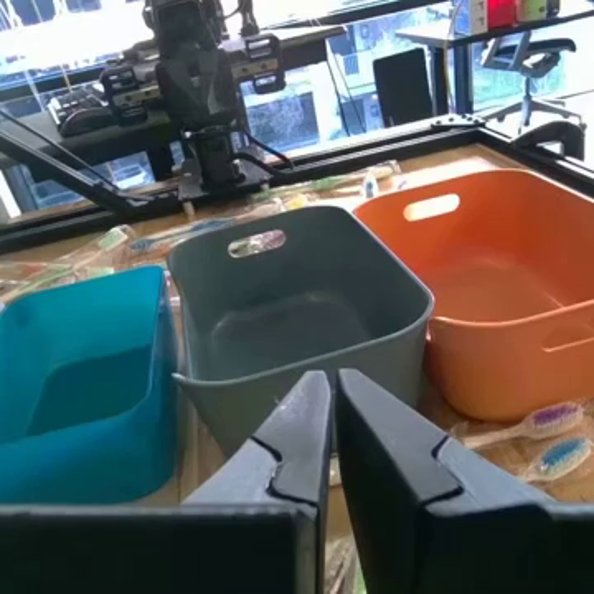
finger-to-orange bin at (517, 360) gap (cm): 18.3
